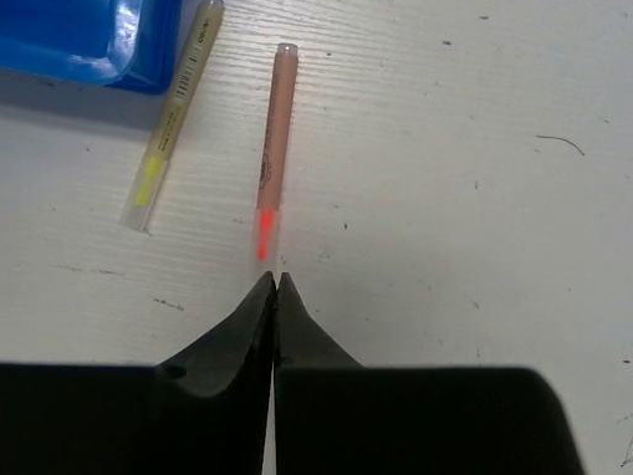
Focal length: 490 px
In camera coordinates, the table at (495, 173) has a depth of 25.8 cm.
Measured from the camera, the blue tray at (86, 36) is 22.4 cm away.
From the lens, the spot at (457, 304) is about 27.0 cm away.
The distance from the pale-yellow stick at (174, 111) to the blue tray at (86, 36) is 5.4 cm.
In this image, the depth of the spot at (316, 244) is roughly 25.7 cm.
